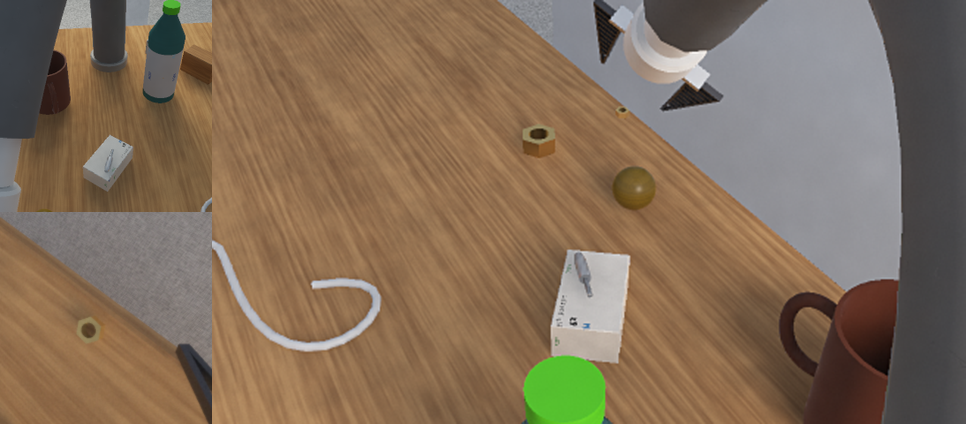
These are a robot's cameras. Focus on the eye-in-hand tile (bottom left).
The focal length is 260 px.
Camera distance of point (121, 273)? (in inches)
Maybe 33.0 inches.
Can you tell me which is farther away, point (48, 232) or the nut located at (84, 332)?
Looks like point (48, 232).
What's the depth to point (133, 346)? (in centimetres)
It's about 13.8 centimetres away.
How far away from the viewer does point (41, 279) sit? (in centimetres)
The depth is 15.3 centimetres.
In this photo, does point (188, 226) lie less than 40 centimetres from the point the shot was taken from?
No
